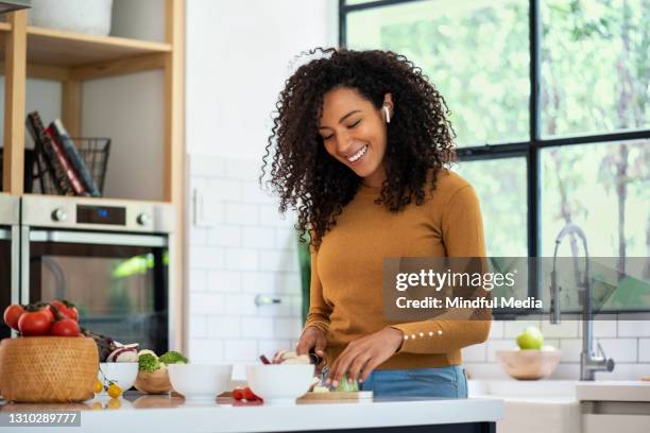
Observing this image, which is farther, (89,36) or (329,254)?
(89,36)

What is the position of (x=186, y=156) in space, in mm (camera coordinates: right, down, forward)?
(-567, -246, 5000)

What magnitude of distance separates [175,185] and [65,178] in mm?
454

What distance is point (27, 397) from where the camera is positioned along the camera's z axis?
208 cm

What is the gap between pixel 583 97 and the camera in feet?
16.3

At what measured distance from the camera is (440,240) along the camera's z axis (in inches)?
105

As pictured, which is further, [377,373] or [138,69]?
[138,69]

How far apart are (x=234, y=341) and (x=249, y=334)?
0.30 ft

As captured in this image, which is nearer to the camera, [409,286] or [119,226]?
[409,286]

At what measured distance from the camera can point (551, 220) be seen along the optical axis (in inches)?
197

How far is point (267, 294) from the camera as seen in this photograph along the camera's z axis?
5.24m

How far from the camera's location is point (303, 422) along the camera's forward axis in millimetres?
1937

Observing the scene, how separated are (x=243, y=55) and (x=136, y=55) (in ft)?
1.53

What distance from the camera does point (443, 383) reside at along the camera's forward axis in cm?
258

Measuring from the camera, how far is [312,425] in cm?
195

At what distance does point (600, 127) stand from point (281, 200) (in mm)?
2324

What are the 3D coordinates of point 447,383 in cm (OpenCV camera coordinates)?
(26, 35, 259)

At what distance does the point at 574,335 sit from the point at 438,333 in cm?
249

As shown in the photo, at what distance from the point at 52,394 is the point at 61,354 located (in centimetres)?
7

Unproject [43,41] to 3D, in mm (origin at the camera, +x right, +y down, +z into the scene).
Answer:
(-1105, -685, 4789)

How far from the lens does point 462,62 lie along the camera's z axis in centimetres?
536
